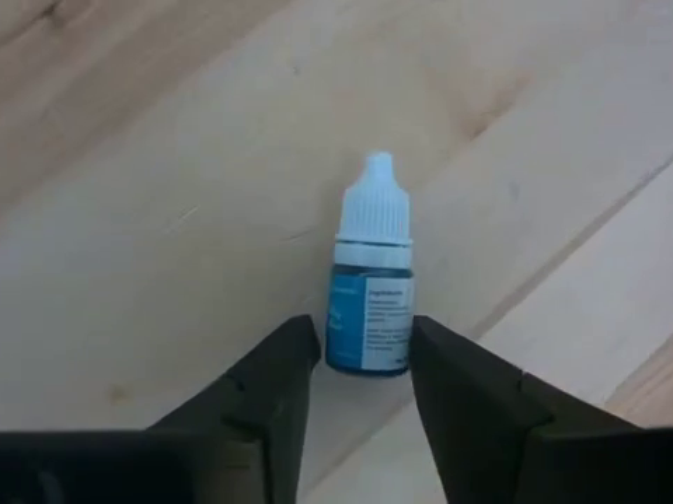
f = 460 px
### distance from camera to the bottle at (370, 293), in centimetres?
I'd estimate 9.4 centimetres.

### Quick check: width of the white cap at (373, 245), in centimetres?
1.4 centimetres

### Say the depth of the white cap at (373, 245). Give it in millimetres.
Looks like 96 millimetres.

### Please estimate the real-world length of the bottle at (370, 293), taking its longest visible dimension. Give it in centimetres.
It's about 4.9 centimetres long.

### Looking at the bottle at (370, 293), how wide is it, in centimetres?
Something like 1.7 centimetres.

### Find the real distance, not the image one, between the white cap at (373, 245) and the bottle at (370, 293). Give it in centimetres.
The distance is about 1.0 centimetres.

